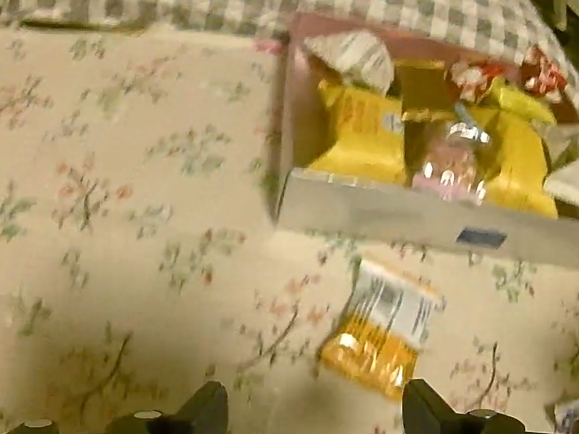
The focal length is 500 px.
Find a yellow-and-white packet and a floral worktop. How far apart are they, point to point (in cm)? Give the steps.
Yellow-and-white packet: pixel (381, 338), depth ~ 25.2 cm
Floral worktop: pixel (82, 211), depth ~ 25.9 cm
Difference across the image ~ 17.8 cm
Depth difference = 25.9 - 25.2 = 0.7 cm
Straight-line distance = sqrt(difference across the image**2 + depth difference**2) = sqrt(17.8**2 + 0.7**2) = 17.8 cm
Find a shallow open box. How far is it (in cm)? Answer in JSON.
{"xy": [451, 218], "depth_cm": 28.1}
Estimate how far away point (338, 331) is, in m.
0.25
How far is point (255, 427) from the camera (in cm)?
22.2
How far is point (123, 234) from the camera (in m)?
0.26
